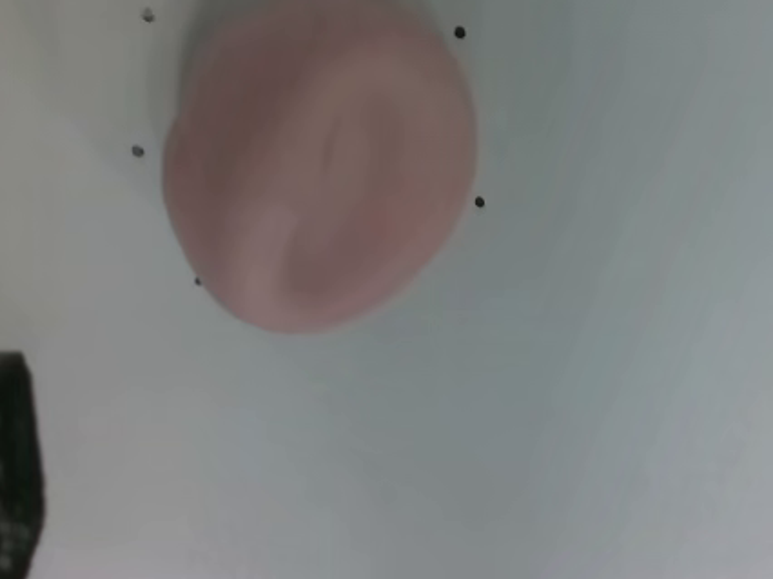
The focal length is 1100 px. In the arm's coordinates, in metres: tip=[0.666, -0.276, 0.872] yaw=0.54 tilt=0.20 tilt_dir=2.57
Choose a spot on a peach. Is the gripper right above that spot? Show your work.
Peach: at (318, 178)
Where the gripper would land: (458, 185)
Gap right in the picture: about -0.027 m
Gap up in the picture: about 0.004 m
Picture right, in the arm's axes = (cos(yaw), sin(yaw)) = (cos(0.54), sin(0.54)) = (0.858, 0.514)
Picture up, in the arm's axes = (-sin(yaw), cos(yaw)) = (-0.514, 0.858)
Move = gap right * picture right + gap up * picture up = -0.027 * (0.858, 0.514) + 0.004 * (-0.514, 0.858) = (-0.025, -0.010) m
Target = tip + move = (0.666, -0.276) + (-0.025, -0.010) = (0.641, -0.286) m
Distance to move = sqrt((-0.025)^2 + (-0.010)^2) = 0.027 m
Lined up (within 0.02 m)? 0.027 >= 0.02, so no
